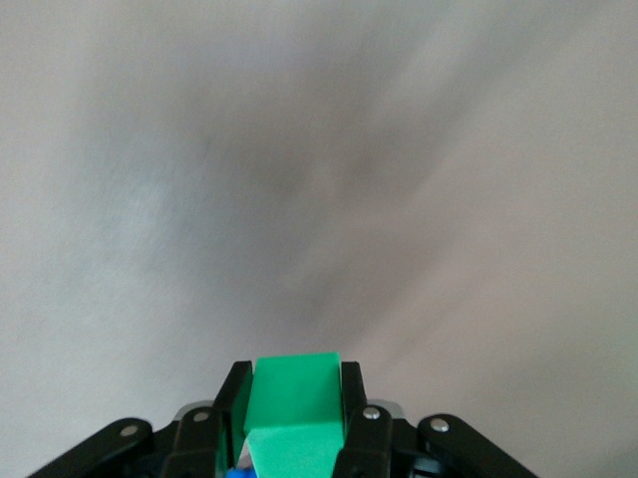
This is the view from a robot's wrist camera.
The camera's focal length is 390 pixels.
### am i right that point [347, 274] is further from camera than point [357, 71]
Yes.

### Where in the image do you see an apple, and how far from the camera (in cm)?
No apple in view.

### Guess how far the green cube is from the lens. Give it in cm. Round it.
14

